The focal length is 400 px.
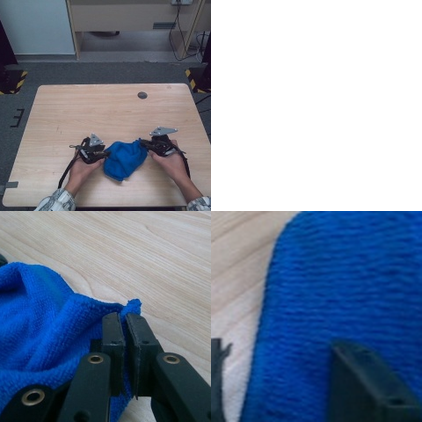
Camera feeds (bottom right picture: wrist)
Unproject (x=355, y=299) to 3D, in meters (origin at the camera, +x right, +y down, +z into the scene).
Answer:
(0.009, -0.004, 0.103)

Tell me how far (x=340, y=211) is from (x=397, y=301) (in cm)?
2.9

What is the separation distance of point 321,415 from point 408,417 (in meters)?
0.030

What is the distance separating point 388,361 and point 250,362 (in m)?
0.038

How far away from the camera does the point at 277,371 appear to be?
0.326 ft

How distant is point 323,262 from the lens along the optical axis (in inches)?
4.30

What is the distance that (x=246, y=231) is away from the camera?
0.150m

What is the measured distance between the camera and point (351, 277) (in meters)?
0.104

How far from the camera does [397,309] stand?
0.100 metres

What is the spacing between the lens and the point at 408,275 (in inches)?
4.34

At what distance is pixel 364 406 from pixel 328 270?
0.042 m

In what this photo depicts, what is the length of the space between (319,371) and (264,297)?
0.040 m

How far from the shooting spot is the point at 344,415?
0.285 feet

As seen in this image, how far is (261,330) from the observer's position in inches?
4.31

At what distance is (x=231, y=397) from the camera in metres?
0.110

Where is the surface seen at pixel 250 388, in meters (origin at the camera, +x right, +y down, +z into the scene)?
(-0.019, 0.020, 0.110)

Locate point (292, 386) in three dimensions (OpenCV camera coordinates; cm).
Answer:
(-0.6, 1.7, 9.8)
